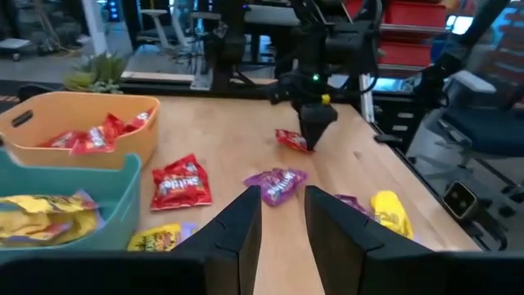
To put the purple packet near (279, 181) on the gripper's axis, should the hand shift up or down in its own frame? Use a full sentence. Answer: To aim directly at the purple packet near (279, 181), the end effector must shift, in its own frame, down.
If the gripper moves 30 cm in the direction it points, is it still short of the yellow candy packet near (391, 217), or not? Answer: no
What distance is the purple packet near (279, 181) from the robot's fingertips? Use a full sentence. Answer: The purple packet near (279, 181) is located 30.9 cm from the end effector's fingertips.
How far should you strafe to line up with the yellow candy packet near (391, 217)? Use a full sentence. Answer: The TCP must translate sideways to align with the yellow candy packet near (391, 217), by 15.9 cm to the right.
